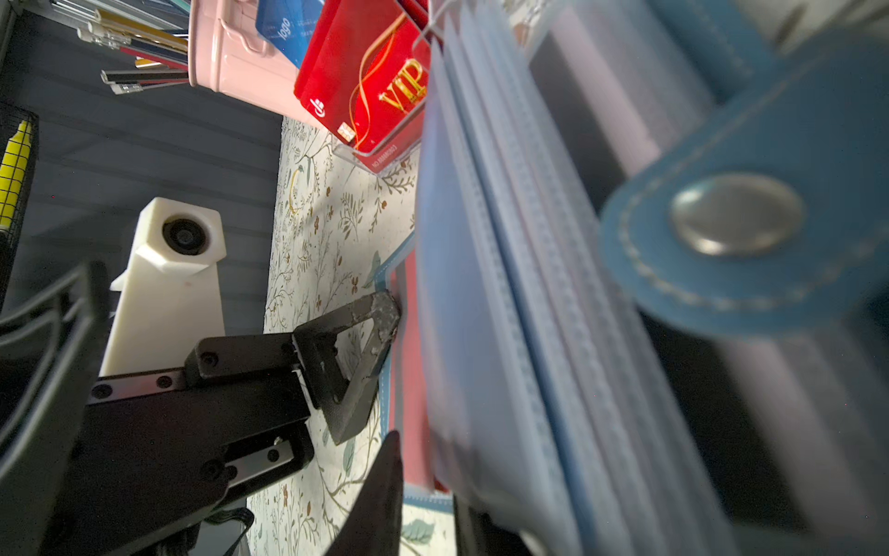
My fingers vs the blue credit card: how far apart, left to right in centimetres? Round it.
left 7
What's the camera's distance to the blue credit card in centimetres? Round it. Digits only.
15
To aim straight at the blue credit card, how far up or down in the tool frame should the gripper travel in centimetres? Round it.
up 12
